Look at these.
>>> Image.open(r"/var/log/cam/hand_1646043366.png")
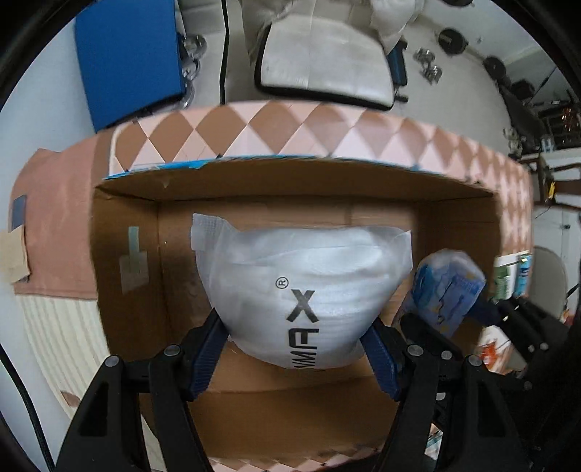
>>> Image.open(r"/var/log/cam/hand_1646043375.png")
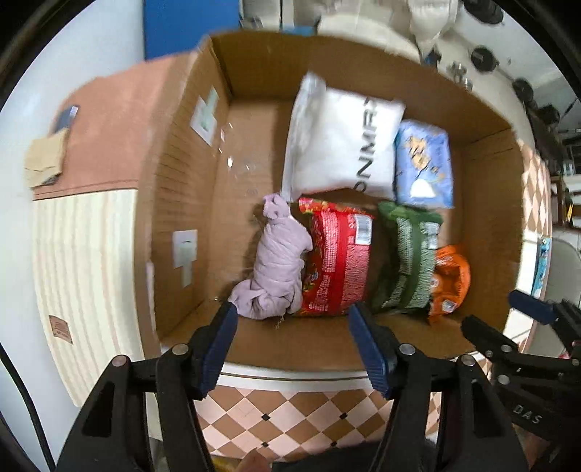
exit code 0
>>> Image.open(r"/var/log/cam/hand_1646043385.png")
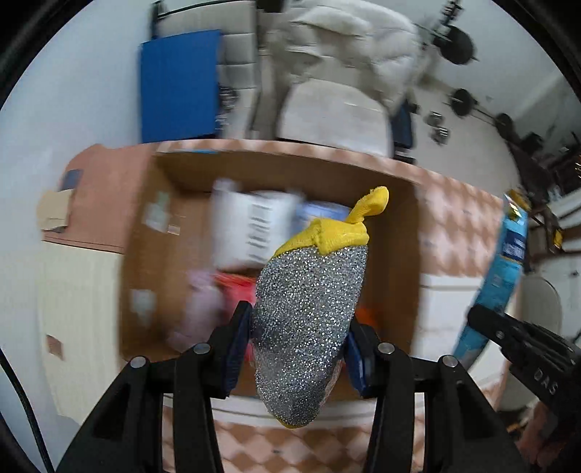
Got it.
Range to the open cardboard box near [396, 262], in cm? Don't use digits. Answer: Twenty-nine centimetres
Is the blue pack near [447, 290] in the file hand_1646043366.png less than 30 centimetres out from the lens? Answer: Yes
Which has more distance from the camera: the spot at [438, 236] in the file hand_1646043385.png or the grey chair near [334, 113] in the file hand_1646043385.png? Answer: The grey chair near [334, 113] in the file hand_1646043385.png
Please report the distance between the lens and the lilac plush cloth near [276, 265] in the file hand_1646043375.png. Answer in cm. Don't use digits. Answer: Nineteen centimetres
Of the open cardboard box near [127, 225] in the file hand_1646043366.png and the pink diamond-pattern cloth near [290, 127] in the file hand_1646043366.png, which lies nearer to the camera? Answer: The open cardboard box
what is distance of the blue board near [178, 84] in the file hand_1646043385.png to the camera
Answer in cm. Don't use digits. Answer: Fifty-three centimetres
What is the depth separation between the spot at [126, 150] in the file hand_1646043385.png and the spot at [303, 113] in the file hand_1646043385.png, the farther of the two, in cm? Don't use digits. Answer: Thirty-eight centimetres
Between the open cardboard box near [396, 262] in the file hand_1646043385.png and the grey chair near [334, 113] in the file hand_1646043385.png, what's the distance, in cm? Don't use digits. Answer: Sixty-nine centimetres
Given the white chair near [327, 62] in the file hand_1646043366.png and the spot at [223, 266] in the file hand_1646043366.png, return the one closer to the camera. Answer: The spot at [223, 266] in the file hand_1646043366.png
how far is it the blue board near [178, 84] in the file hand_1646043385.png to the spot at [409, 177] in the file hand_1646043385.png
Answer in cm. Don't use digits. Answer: Seventy-five centimetres
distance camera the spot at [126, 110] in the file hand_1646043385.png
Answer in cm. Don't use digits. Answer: Forty-nine centimetres
